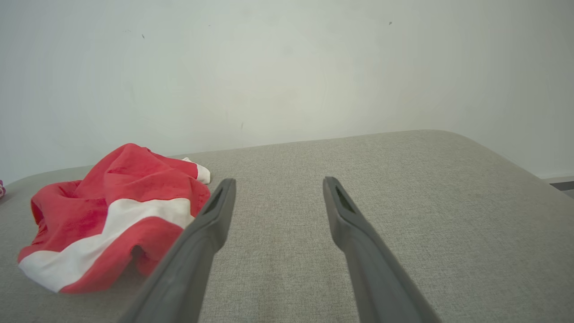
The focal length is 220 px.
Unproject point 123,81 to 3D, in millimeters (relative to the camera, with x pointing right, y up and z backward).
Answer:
(-428, 255, -559)

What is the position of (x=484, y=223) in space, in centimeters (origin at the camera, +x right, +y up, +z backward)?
(20.2, -4.6, -21.8)

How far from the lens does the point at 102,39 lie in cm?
51.3

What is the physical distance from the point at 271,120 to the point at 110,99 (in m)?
0.445

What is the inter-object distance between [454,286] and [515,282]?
1.93 inches

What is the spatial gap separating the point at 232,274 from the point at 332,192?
0.151 m

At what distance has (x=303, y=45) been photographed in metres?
0.514

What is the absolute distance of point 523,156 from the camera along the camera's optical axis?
2.011 feet

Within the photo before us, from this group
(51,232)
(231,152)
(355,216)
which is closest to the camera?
(355,216)

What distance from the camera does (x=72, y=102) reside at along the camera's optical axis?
588mm

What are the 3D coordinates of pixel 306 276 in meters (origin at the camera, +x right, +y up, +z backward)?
(0.016, -0.087, -0.194)

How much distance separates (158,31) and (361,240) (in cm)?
65.6

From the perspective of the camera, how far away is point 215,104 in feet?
1.914

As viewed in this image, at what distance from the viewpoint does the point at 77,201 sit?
0.210 meters

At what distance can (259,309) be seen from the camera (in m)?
0.175

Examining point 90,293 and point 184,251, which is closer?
point 184,251

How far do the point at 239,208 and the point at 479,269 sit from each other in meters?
0.246

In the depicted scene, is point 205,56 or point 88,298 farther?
point 205,56

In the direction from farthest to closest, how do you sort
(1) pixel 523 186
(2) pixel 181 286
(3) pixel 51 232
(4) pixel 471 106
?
1. (4) pixel 471 106
2. (1) pixel 523 186
3. (3) pixel 51 232
4. (2) pixel 181 286

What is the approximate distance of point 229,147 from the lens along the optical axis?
0.642 metres

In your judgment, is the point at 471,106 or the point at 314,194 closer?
the point at 314,194

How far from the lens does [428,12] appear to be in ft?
1.555

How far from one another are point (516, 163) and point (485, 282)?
69.8cm
